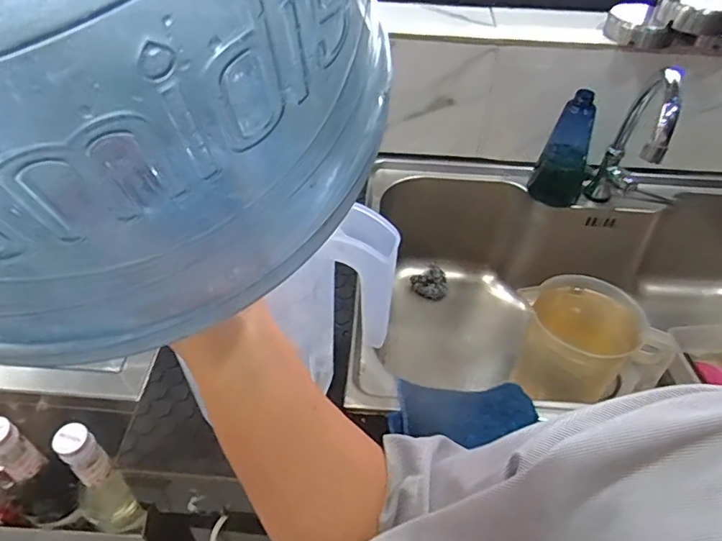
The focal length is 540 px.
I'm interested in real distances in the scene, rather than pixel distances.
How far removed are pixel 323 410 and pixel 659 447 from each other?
0.185 metres

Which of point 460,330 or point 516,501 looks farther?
point 460,330

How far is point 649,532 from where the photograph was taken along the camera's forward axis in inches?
8.86

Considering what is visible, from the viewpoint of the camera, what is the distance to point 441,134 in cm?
92.3

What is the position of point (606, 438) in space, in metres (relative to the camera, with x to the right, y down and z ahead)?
(0.115, 0.079, 0.254)

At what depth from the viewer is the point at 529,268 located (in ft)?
3.372

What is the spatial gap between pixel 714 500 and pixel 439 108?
76.2 centimetres

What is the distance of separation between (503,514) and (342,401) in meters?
0.350

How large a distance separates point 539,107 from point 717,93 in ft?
0.886

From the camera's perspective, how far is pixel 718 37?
81.8 centimetres

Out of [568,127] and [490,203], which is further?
[490,203]

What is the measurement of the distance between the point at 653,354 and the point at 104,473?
69.9cm

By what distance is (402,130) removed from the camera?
91.0cm

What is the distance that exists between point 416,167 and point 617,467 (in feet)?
2.383

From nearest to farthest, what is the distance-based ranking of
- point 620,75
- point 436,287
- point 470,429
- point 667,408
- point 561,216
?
point 667,408
point 470,429
point 620,75
point 561,216
point 436,287

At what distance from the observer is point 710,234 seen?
98.3 centimetres

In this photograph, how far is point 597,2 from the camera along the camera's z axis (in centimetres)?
84.9

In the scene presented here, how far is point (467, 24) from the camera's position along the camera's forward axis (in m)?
0.890

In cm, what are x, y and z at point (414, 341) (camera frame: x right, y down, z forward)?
(9.3, 12.3, 94.5)

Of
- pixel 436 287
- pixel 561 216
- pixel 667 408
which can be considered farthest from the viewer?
pixel 436 287

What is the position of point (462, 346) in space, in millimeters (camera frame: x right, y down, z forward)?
(179, 134, 961)

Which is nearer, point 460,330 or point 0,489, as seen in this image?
point 0,489

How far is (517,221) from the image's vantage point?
3.182 ft
